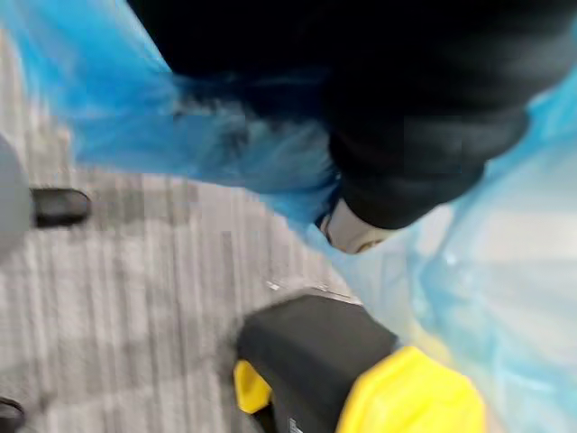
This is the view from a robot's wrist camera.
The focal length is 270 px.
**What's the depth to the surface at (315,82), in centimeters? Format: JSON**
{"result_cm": 7.1}

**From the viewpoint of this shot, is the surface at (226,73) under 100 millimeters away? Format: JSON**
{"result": true}

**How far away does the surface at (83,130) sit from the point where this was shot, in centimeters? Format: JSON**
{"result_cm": 11.5}

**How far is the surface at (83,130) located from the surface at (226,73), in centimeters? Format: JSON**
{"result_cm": 7.7}

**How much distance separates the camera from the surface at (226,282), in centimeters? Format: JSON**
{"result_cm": 67.2}

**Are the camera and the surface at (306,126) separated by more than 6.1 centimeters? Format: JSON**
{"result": true}

